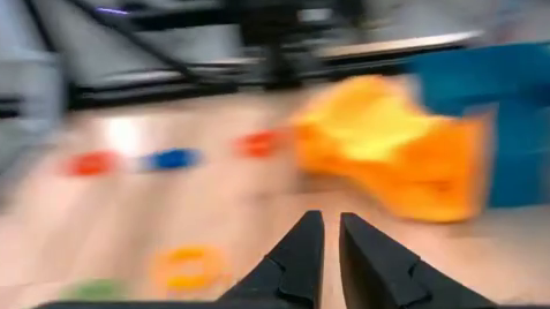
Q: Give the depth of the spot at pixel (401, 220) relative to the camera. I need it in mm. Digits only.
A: 346
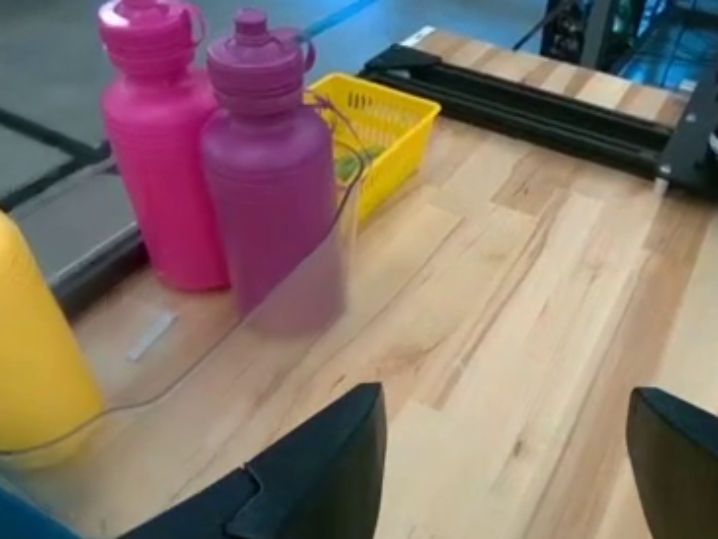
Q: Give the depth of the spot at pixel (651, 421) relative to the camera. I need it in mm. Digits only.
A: 89
